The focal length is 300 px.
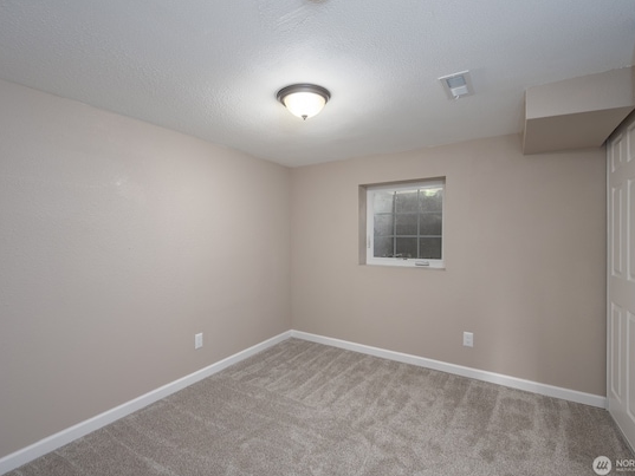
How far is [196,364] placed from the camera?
8.97ft

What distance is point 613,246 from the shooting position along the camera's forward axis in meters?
2.25

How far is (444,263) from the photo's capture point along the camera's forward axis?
3072 mm

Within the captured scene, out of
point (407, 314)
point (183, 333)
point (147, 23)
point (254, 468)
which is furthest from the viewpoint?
point (407, 314)

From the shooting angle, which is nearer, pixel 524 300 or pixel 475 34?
pixel 475 34

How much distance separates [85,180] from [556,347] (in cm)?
378

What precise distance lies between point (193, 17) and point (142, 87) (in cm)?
80

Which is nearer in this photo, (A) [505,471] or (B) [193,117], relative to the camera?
(A) [505,471]

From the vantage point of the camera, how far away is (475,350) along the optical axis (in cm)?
285

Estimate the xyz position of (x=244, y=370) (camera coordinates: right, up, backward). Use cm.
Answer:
(-72, -130, -295)

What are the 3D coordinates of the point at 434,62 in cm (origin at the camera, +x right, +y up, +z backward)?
(61, 92, -159)

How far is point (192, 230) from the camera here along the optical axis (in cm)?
271

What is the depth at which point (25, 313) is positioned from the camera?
5.72 ft

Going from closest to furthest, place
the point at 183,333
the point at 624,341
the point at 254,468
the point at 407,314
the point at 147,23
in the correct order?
the point at 147,23, the point at 254,468, the point at 624,341, the point at 183,333, the point at 407,314

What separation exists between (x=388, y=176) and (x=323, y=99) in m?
1.60

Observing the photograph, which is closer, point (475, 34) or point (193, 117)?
point (475, 34)

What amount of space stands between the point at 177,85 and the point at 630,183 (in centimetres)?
287

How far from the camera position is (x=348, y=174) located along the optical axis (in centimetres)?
353

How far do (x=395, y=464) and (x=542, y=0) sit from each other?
7.66 ft

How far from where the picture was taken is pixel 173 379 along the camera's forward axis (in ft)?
8.31

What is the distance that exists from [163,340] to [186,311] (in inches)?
11.5

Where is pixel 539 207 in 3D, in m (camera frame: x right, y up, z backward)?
(1.85, 0.26, -2.59)

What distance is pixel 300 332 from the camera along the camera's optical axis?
3.88m
